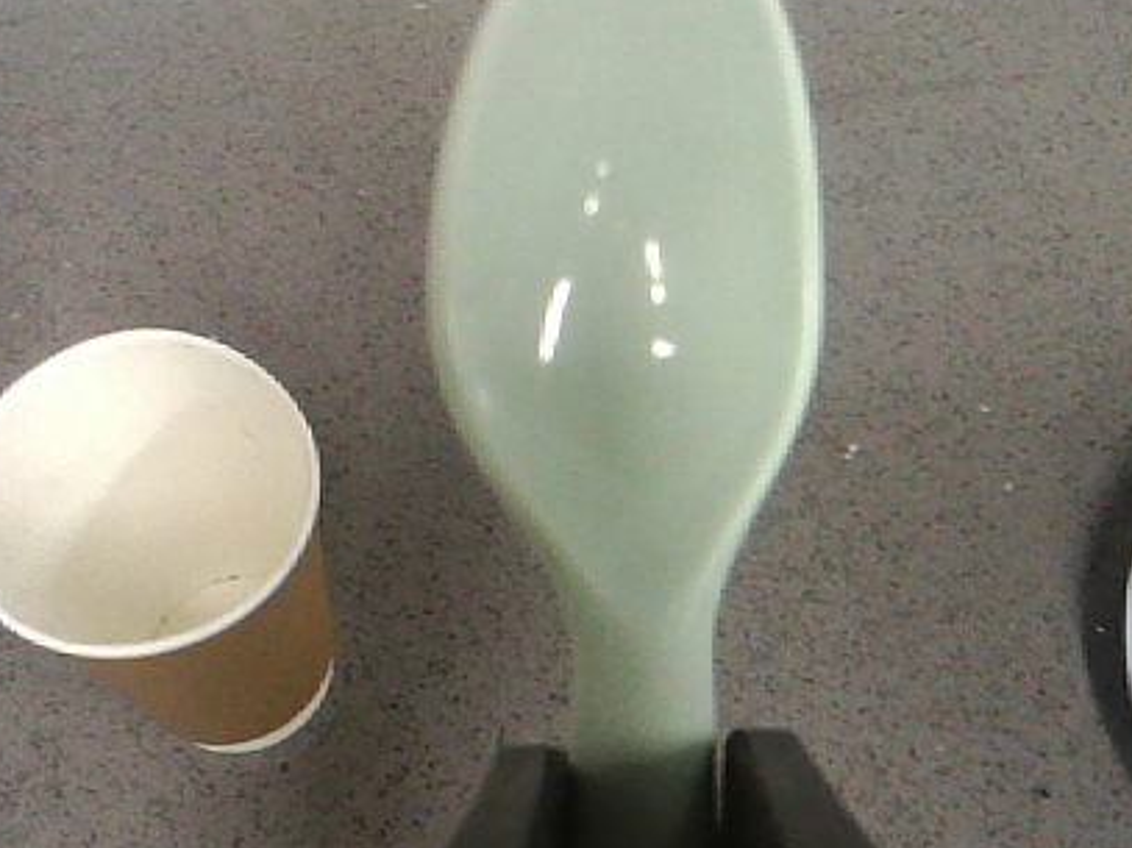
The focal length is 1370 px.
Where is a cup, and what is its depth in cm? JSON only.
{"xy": [154, 537], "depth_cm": 42.3}
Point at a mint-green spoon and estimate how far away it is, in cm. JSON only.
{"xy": [627, 323], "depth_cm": 12.0}
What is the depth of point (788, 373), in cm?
12.0
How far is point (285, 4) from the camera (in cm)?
59.0
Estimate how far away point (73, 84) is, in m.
0.562
